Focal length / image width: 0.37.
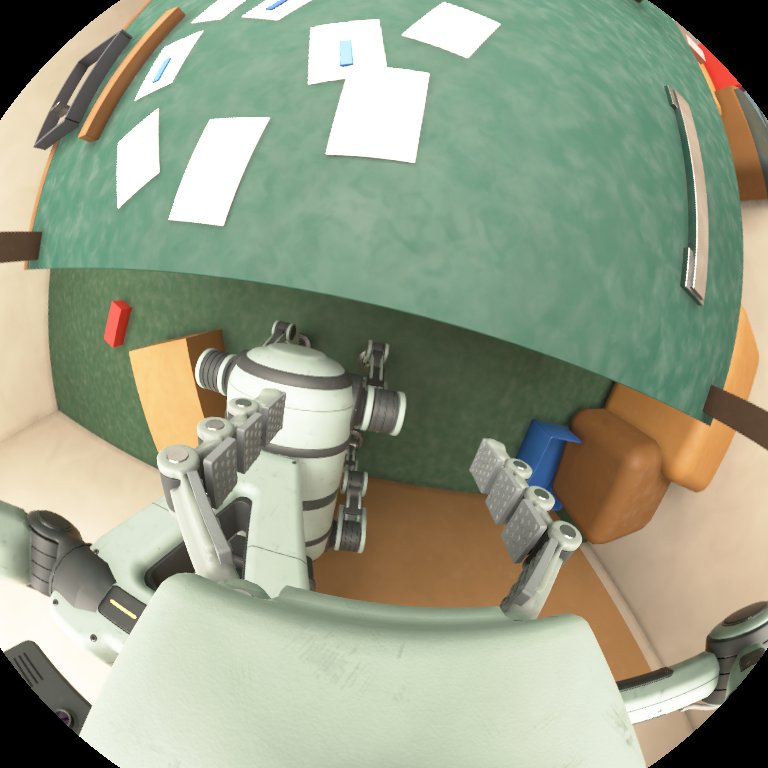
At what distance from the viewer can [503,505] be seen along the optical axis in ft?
0.359

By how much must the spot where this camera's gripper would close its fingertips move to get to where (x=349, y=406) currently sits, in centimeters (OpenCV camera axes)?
(-6.0, 1.1, 34.7)

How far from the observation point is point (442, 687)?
2.2 cm

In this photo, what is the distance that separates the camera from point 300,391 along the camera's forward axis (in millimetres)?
436

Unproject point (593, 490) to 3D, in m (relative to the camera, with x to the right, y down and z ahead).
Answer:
(0.861, 0.438, 0.872)

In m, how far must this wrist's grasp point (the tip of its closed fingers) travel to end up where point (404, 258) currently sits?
0.179

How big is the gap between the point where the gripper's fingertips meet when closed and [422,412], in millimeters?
1002

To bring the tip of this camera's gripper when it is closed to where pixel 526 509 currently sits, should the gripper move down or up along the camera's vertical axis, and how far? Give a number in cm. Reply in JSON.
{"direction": "down", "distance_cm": 2.1}

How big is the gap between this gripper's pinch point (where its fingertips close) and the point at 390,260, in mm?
177

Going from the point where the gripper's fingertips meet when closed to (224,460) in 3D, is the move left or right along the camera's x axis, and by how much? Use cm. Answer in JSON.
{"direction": "left", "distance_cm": 5.4}

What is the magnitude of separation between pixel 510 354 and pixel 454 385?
26.7 cm

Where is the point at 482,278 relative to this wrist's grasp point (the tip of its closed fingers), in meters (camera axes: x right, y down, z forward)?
(0.098, -0.132, 0.105)

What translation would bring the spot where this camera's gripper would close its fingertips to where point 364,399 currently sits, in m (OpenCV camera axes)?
(-0.036, 0.001, 0.381)

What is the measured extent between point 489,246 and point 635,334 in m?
0.242

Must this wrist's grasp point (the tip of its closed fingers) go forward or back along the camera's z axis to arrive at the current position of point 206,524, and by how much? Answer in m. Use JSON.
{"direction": "back", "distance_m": 0.094}

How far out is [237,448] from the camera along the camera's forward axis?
10.0 cm

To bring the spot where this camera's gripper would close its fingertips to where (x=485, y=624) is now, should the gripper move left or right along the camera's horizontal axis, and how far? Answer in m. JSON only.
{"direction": "right", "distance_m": 0.019}

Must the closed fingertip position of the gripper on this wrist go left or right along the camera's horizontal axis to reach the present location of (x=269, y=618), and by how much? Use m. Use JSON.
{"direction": "left", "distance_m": 0.016}

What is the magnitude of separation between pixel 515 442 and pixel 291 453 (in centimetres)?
106.6

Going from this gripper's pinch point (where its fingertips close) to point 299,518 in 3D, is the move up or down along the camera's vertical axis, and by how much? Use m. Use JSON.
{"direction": "down", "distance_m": 0.150}
